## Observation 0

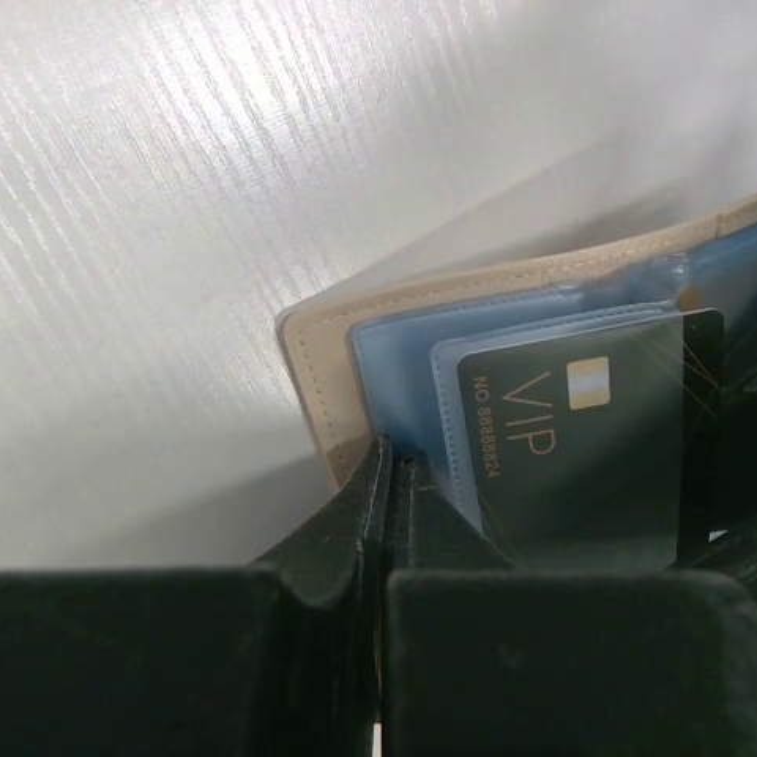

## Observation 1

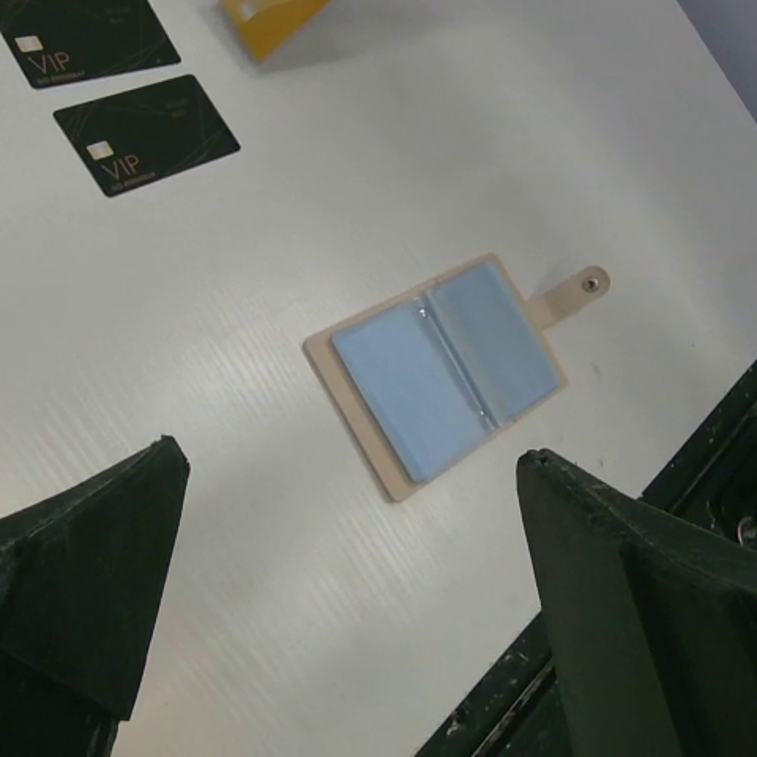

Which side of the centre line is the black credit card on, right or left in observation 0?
Right
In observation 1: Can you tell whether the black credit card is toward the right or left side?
Left
